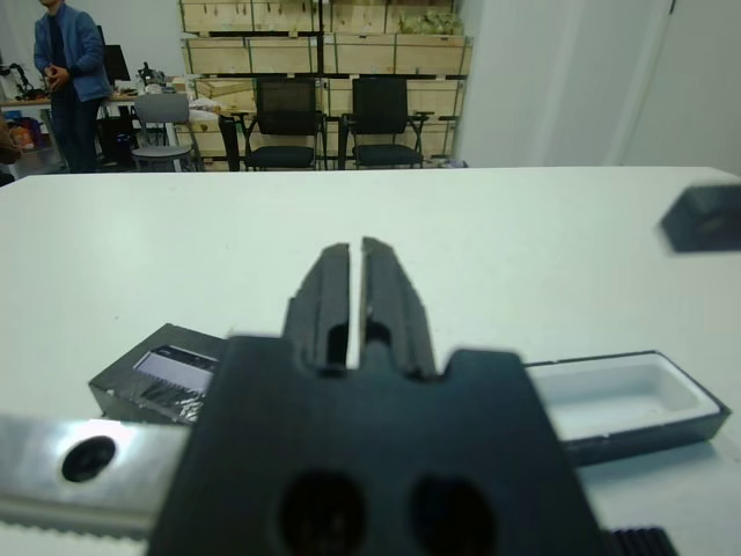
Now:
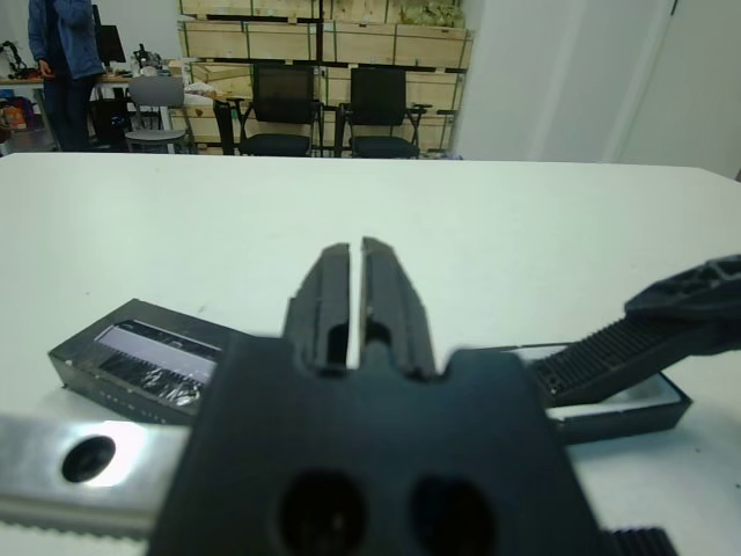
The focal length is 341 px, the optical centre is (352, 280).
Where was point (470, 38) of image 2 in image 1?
[469, 45]
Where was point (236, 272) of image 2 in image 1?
[260, 291]
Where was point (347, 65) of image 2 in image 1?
[349, 76]
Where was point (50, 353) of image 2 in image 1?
[90, 383]
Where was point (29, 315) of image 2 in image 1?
[60, 342]
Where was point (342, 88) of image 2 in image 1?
[344, 99]
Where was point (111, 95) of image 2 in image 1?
[117, 113]
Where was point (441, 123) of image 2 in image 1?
[443, 129]
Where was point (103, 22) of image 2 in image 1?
[107, 42]
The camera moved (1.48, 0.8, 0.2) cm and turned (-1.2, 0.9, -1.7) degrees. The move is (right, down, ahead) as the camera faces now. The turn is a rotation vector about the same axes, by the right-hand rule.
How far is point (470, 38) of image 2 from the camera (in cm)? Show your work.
In image 1: (469, 45)
Lens distortion: small
Corrected for the turn = (469, 45) rotated by (1.2, -0.9, 1.7) degrees = (472, 39)
Parallax in x = 472 − 470 = 2 px, too small to triangulate
Depth ≈ 232.1 cm
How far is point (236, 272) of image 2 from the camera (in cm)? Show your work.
In image 1: (260, 291)
Lens distortion: small
Corrected for the turn = (260, 291) rotated by (1.2, -0.9, 1.7) degrees = (254, 281)
Parallax in x = 254 − 236 = 18 px
Pixels from centre = 254 − 352 = -98 px
Depth = (focal length × move right − pixels from centre × move ahead) ÷ parallax = (341 × 1.48 − (-98) × 0.2) ÷ 18 = (504.68 − (-19.6)) ÷ 18 = 524.28 ÷ 18 = 29.1 cm
